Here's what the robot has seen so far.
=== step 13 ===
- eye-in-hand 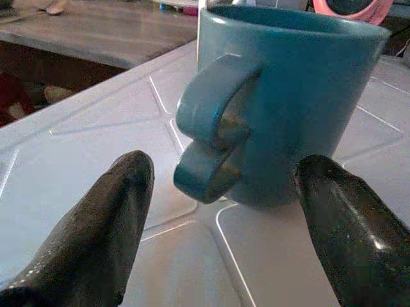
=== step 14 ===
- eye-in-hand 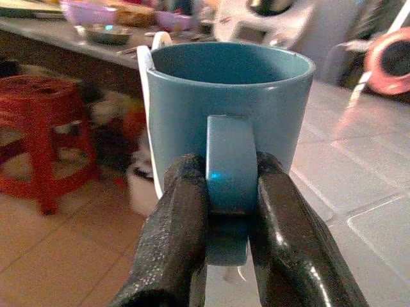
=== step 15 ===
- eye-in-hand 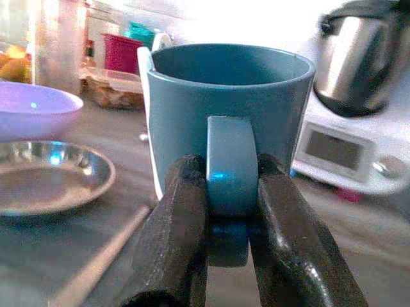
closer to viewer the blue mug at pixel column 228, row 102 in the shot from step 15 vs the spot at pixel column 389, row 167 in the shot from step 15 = the blue mug at pixel column 228, row 102 in the shot from step 15
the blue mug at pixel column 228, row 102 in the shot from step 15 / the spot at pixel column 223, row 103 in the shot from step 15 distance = 0.002 m
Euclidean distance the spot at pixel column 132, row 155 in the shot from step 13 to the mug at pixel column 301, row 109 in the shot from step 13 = 0.062 m
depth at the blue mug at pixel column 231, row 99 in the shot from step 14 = 0.088 m
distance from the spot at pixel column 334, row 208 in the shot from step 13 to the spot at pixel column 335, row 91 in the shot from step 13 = 0.045 m
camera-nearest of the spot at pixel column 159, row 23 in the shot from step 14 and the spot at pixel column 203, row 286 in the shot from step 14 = the spot at pixel column 203, row 286 in the shot from step 14
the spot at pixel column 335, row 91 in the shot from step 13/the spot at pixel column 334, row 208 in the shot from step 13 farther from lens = the spot at pixel column 335, row 91 in the shot from step 13
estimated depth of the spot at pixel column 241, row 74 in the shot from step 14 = 0.162 m
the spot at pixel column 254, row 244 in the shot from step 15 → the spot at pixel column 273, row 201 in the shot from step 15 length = 0.015 m
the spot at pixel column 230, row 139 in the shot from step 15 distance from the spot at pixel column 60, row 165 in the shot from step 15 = 0.275 m
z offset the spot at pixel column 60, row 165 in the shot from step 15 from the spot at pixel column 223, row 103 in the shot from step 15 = 0.206 m
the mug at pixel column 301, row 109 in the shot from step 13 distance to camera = 0.093 m
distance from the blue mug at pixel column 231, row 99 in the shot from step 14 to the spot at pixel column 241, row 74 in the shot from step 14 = 0.082 m
